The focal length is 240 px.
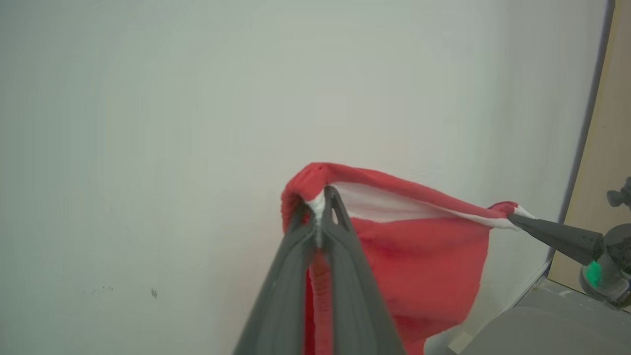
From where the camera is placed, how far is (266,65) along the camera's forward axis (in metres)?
0.225

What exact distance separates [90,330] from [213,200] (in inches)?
6.01

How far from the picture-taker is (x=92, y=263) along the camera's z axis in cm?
18.7

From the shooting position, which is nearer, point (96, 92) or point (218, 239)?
point (96, 92)

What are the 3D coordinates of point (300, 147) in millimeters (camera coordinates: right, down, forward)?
(-17, -46, 262)

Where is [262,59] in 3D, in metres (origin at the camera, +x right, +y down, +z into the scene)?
(-0.051, -0.122, 0.221)

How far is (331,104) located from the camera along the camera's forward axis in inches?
10.84

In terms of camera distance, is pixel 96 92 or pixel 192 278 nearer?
pixel 96 92

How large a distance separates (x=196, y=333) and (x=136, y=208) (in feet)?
0.492

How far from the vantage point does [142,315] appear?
21.6 cm

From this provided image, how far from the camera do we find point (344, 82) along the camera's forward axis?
27.9cm

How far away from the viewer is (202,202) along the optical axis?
0.734ft

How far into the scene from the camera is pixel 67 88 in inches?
6.45

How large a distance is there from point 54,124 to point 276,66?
0.180 meters

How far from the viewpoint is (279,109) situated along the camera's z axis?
9.52 inches

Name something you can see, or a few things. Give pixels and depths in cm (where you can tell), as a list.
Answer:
- pale wall (148,124): 18.7 cm
- white band (374,205)
- garment (419,256)

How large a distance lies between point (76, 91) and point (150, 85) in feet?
0.161
